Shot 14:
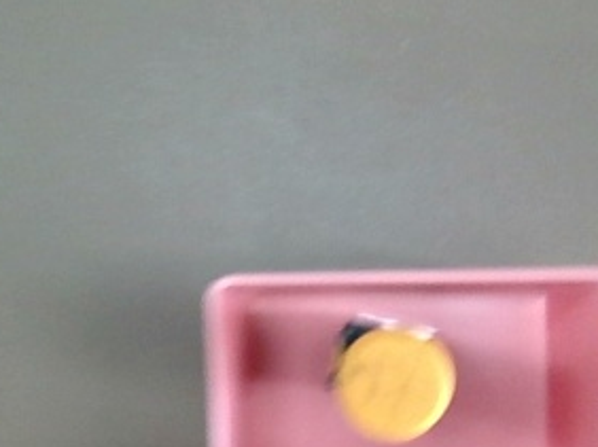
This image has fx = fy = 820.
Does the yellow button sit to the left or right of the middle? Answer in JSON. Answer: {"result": "right"}
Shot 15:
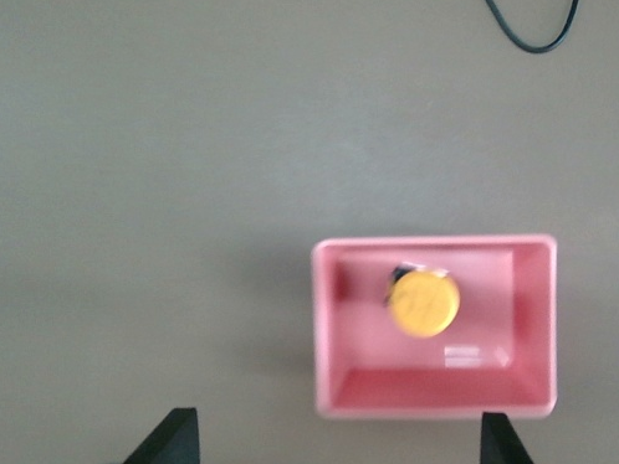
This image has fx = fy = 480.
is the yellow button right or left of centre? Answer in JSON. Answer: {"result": "right"}
